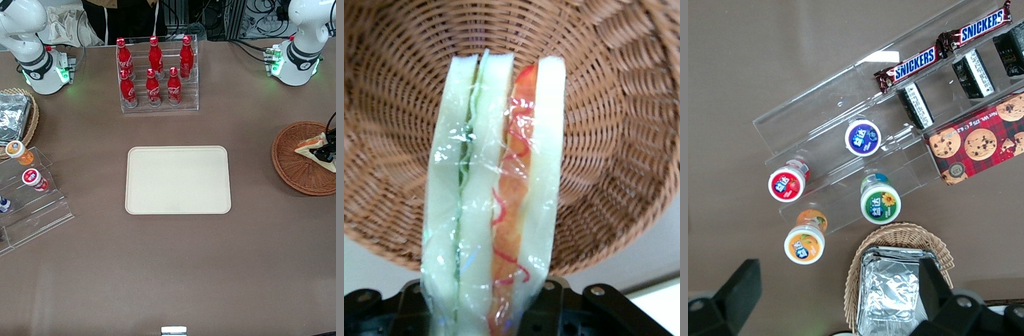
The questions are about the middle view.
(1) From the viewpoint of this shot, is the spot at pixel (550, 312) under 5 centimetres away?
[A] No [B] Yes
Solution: [A]
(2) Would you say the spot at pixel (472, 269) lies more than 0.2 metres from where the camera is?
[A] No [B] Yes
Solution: [A]
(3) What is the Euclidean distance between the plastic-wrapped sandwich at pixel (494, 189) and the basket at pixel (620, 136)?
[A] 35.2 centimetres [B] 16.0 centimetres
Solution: [B]
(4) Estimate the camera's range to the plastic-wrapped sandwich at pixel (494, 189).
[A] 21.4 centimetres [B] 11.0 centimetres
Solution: [B]
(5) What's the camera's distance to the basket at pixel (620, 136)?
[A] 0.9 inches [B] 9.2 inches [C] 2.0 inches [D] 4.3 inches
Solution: [B]
